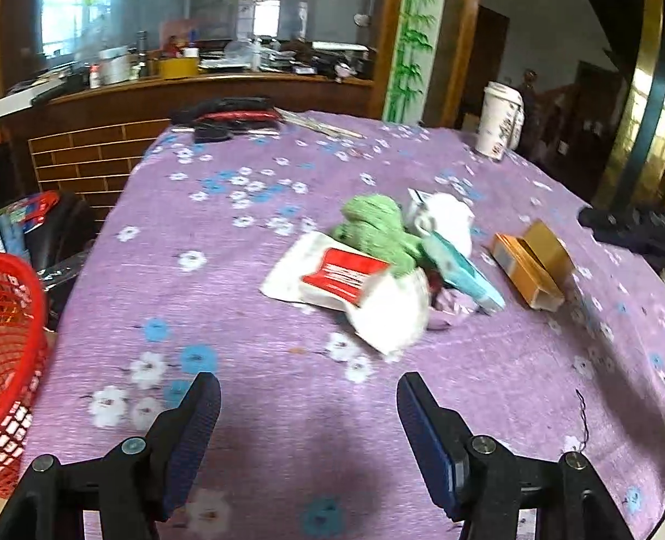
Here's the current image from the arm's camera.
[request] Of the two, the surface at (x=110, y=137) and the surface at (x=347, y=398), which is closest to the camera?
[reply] The surface at (x=347, y=398) is in front.
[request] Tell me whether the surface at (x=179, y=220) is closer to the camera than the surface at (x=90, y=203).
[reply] Yes.
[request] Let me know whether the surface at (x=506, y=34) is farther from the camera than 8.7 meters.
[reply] No.
